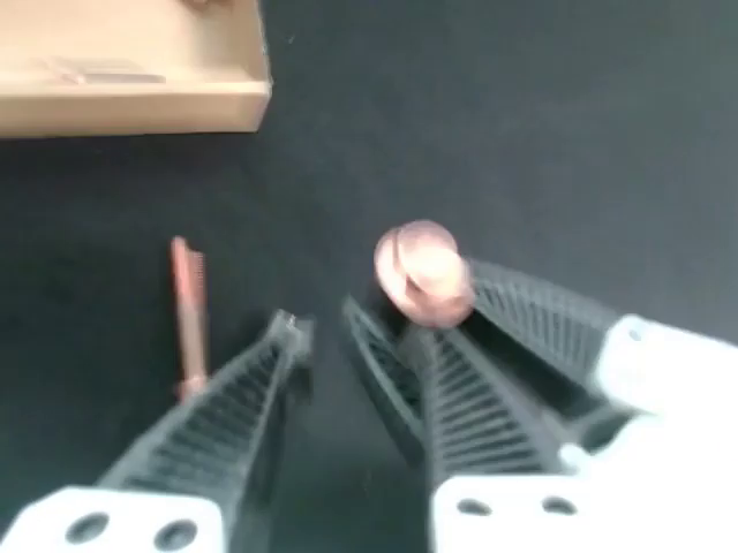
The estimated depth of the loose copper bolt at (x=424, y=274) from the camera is 4.2in.
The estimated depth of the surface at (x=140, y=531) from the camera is 2.7in.
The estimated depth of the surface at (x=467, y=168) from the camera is 10.0in.
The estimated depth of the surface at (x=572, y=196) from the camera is 10.5in.
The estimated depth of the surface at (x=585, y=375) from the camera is 4.6in.
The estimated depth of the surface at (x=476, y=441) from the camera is 3.4in.
